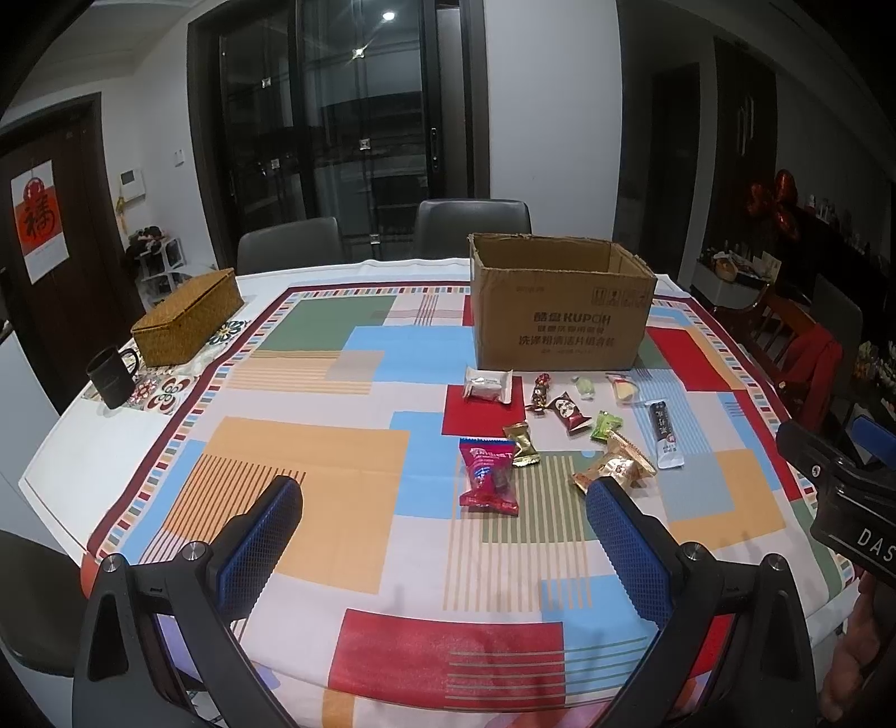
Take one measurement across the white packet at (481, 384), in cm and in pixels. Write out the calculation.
Real size ≈ 5.8 cm
Opposite edges: (464, 382), (511, 389)
Size in the image = √((511 - 464)² + (389 - 382)²) = 48 px
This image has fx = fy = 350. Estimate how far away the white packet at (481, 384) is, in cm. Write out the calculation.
Depth = focal length · real size / size in the image = 350 · 5.8 / 48 = 42.3 cm
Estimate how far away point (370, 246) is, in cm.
167.4
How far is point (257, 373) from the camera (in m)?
0.481
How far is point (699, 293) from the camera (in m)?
2.014
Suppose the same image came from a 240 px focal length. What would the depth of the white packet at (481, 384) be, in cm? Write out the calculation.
Depth = focal length · real size / size in the image = 240 · 5.8 / 48 = 29.0 cm
